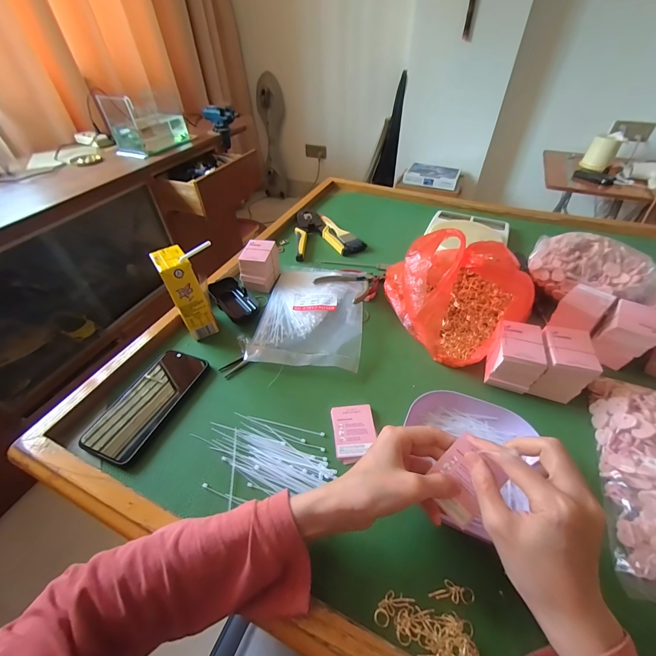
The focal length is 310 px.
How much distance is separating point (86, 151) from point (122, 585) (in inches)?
57.74

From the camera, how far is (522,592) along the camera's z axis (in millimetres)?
210

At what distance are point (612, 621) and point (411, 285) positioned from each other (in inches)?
14.50

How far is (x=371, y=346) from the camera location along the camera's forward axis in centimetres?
46.5

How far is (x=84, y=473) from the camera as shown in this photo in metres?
0.33

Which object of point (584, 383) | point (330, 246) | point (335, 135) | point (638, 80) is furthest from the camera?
point (335, 135)

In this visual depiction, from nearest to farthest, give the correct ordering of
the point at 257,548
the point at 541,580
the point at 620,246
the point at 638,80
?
the point at 541,580, the point at 257,548, the point at 620,246, the point at 638,80

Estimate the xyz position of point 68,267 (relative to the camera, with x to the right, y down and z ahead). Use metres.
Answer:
(-0.912, -0.214, 1.093)

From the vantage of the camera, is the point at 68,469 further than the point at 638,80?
No

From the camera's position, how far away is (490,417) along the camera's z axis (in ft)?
1.21

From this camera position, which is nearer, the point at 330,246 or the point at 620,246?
the point at 620,246

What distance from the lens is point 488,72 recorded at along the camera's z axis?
4.581ft

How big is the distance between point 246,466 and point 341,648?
0.17 m

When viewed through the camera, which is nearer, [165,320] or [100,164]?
[165,320]

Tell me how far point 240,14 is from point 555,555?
251.1cm

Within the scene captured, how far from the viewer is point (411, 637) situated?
0.25 meters

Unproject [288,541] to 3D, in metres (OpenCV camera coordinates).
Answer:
(-0.031, 0.166, 0.243)

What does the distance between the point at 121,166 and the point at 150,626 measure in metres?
1.30

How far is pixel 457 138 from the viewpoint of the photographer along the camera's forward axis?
162.1 cm

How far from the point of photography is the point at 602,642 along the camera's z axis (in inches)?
7.40

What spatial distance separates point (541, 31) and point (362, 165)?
1027 mm

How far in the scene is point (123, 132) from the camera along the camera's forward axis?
47.79 inches

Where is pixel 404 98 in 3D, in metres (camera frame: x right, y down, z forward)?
(0.399, -1.198, 1.627)
